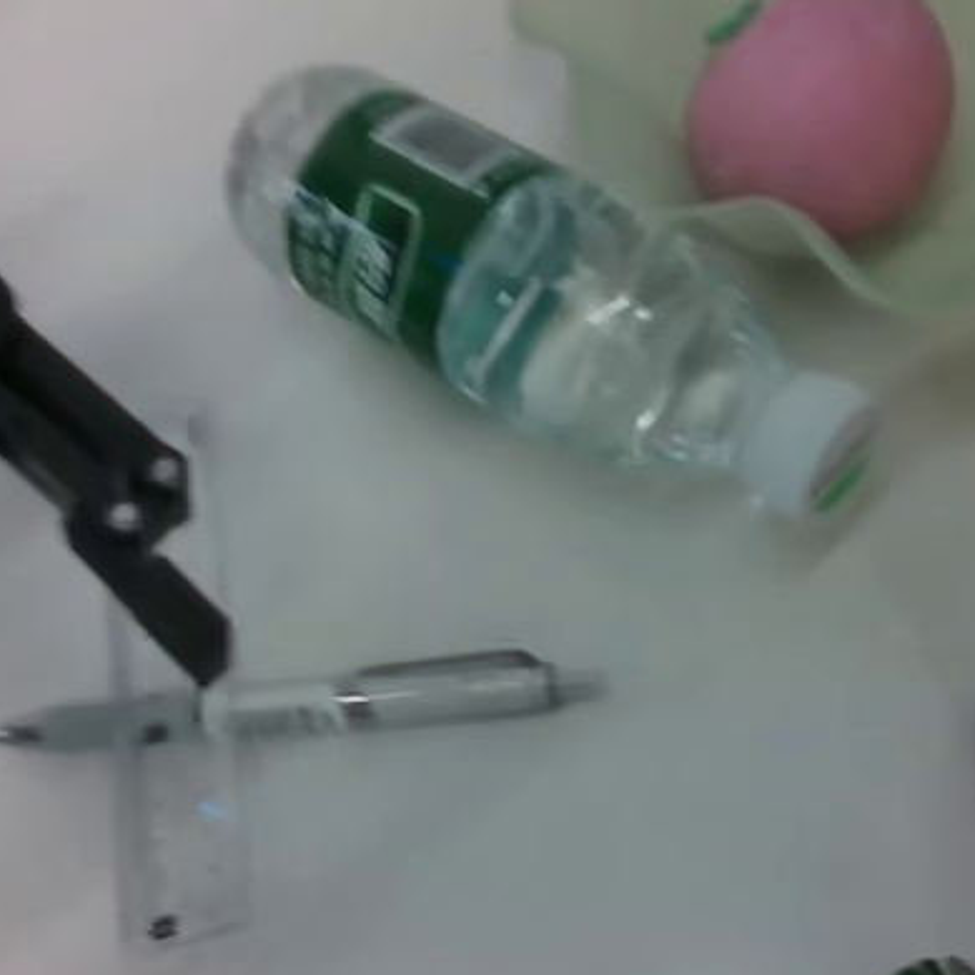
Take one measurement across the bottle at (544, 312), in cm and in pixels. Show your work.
Actual size ~ 5.6 cm
Endpoints: (493, 409), (607, 197)
Size in the image = sqrt((607 - 493)**2 + (409 - 197)**2) = 241 px
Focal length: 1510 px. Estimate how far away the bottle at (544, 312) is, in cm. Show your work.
Depth = focal length * actual size / size in the image = 1510 * 5.6 / 241 = 35.1 cm
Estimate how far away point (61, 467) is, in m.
0.26
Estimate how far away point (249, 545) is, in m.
0.39
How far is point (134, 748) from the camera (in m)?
0.37
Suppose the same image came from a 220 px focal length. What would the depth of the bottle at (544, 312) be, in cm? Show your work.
Depth = focal length * actual size / size in the image = 220 * 5.6 / 241 = 5.1 cm
